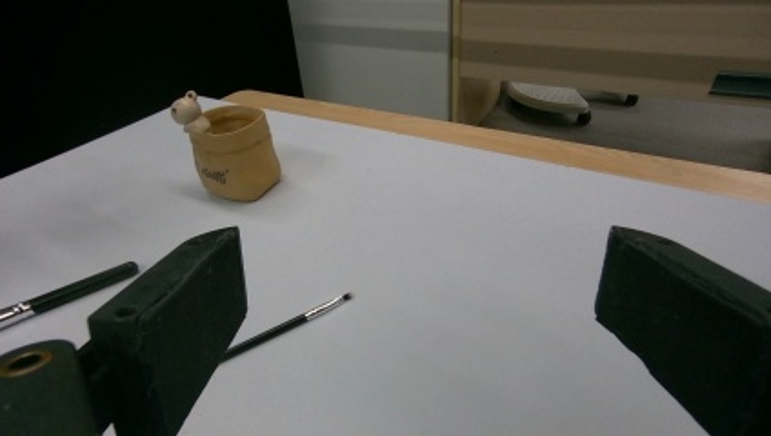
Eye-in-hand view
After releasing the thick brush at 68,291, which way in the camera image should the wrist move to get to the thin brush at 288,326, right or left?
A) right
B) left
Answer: A)
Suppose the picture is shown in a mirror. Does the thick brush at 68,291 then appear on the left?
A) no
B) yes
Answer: A)
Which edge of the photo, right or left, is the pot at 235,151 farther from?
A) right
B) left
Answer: A)
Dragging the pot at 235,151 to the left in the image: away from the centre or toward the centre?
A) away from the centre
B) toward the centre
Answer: A)
